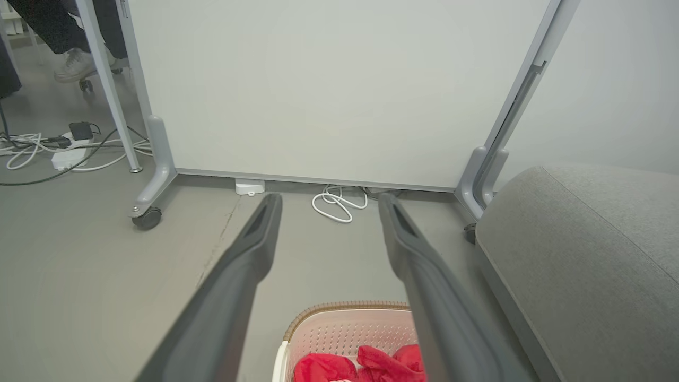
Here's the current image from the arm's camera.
The surface at (157, 14) sits 558mm from the camera.
Weighing the surface at (369, 346) against the surface at (430, 80) for camera distance, the nearer is the surface at (369, 346).
The straight-line distance between the surface at (318, 188) and the surface at (485, 77) is 597mm.
Of the surface at (485, 77) and the surface at (312, 312), the shallower in depth is the surface at (312, 312).
The distance of the surface at (369, 346) from the surface at (157, 14) is about 806mm.
